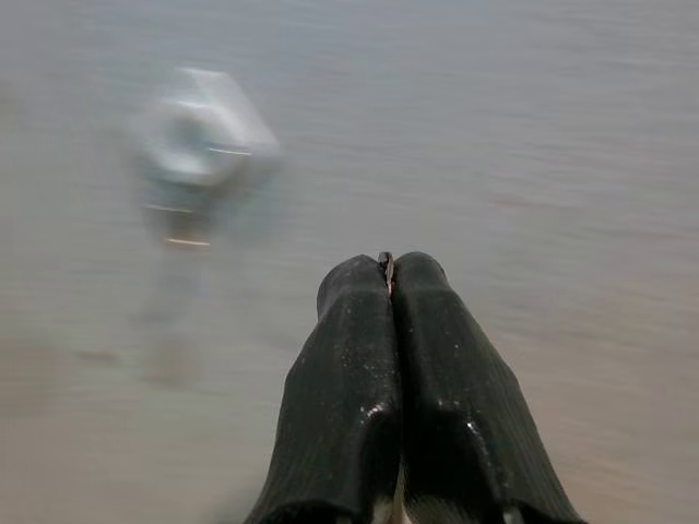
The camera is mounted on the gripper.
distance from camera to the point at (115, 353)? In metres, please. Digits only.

0.218

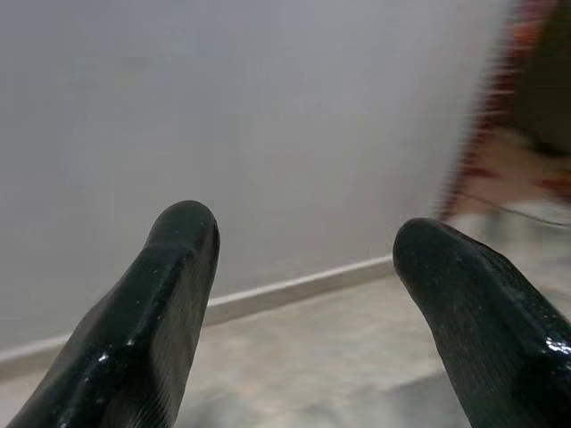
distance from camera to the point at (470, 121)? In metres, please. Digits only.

0.879

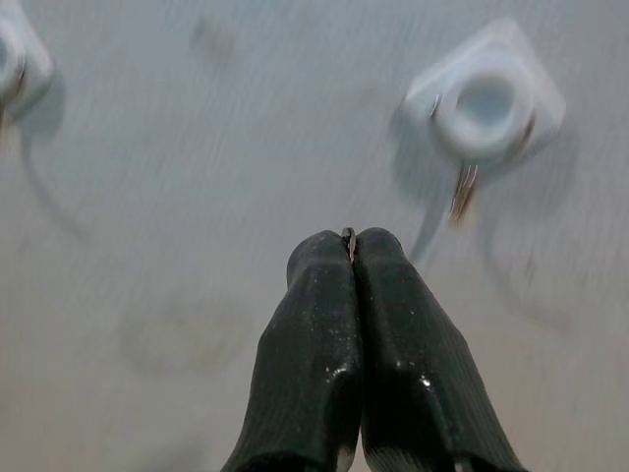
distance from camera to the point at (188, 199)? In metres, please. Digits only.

0.193

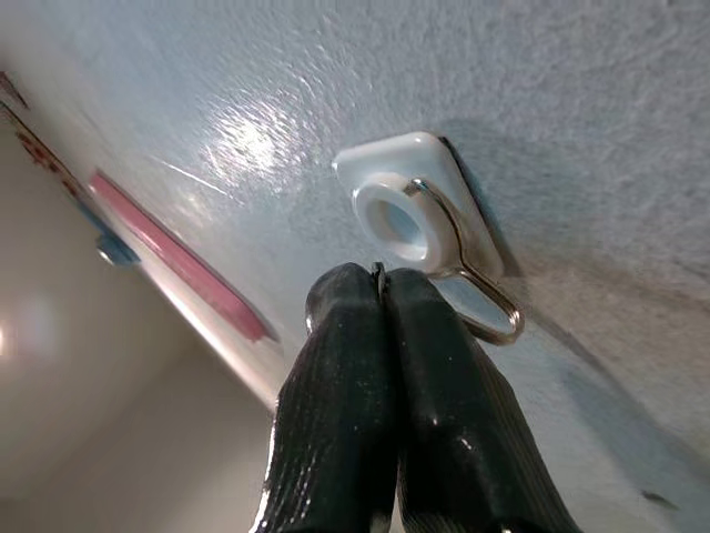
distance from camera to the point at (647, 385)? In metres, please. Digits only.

0.097

